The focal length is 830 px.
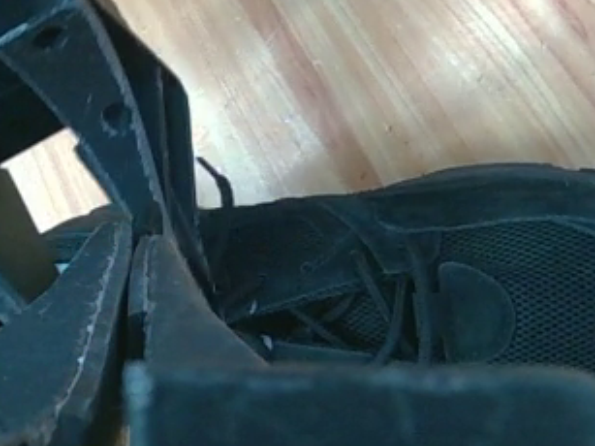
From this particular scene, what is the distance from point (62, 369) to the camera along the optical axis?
0.271 feet

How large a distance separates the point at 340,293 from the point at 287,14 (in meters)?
0.149

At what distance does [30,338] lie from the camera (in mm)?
92

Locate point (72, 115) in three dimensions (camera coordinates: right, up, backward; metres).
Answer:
(-0.053, 0.025, -0.190)

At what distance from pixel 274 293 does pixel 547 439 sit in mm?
232

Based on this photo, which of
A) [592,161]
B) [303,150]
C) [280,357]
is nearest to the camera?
[280,357]

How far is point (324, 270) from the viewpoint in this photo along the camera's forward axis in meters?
0.266

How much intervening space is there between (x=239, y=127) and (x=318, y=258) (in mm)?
122

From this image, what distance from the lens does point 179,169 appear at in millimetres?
249

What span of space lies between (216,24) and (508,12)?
12.9cm

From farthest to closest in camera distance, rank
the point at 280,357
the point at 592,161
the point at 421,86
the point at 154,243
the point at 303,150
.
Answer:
the point at 303,150, the point at 421,86, the point at 592,161, the point at 280,357, the point at 154,243

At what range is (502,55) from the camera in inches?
12.73

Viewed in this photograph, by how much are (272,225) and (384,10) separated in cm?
11.6

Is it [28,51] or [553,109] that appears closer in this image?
[28,51]

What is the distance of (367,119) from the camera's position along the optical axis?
0.347m

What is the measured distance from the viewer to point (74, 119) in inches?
7.53

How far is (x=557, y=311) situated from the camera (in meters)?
0.253

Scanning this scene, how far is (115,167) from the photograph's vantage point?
8.02 inches

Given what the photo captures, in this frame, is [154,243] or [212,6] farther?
[212,6]

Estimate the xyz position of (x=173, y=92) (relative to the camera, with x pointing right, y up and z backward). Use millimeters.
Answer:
(-38, 40, -250)

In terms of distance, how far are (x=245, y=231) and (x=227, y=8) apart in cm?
13.8

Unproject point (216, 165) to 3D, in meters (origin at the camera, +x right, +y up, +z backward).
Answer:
(-0.038, 0.026, -0.377)
